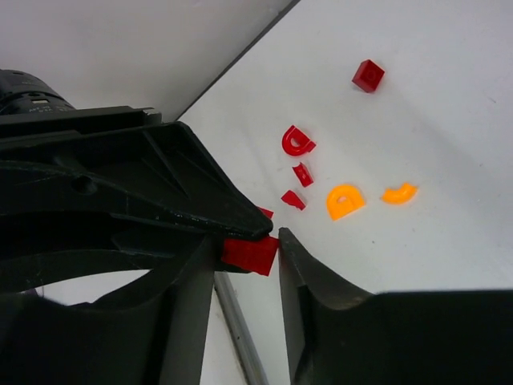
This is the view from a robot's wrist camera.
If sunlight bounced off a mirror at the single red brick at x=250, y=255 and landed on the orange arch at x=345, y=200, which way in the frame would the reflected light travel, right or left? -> Right.
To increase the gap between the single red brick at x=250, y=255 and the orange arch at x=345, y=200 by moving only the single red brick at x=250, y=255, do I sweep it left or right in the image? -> Left.
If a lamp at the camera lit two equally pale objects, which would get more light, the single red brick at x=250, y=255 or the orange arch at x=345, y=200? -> The single red brick.
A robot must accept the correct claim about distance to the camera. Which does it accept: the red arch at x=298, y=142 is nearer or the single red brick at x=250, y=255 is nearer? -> The single red brick is nearer.
